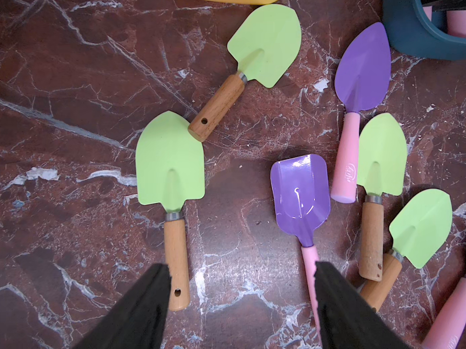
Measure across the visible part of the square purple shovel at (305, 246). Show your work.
True size ≈ 18.6 cm
Endpoints: (296, 157), (314, 320)
Apparent size = √((314 - 296)² + (320 - 157)²) = 164 px
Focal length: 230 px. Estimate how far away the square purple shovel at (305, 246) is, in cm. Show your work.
Depth = focal length · true size / apparent size = 230 · 18.6 / 164 = 26.1 cm
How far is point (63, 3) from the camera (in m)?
0.254
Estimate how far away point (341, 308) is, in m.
0.069
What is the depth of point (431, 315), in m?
0.296
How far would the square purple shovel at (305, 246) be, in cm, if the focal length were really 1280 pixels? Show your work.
Depth = focal length · true size / apparent size = 1280 · 18.6 / 164 = 145.2 cm
